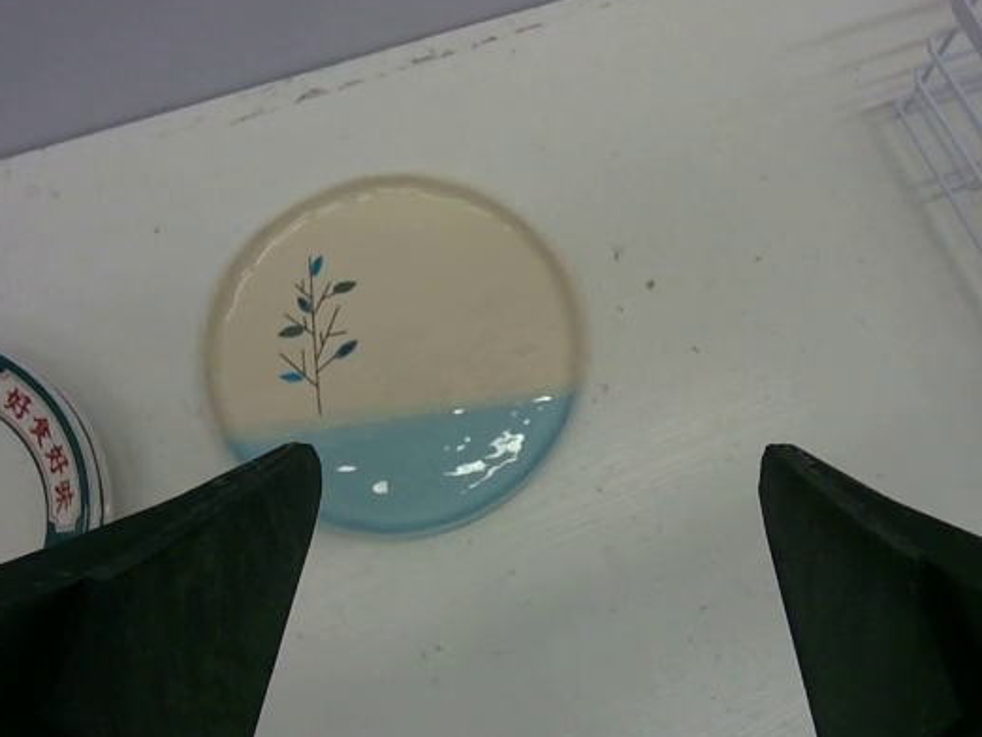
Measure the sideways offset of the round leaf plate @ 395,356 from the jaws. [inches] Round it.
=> left by 3 inches
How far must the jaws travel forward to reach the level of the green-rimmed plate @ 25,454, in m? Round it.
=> 0.12 meters
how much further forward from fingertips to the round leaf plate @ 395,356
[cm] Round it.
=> 19 centimeters
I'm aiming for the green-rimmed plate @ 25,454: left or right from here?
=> left
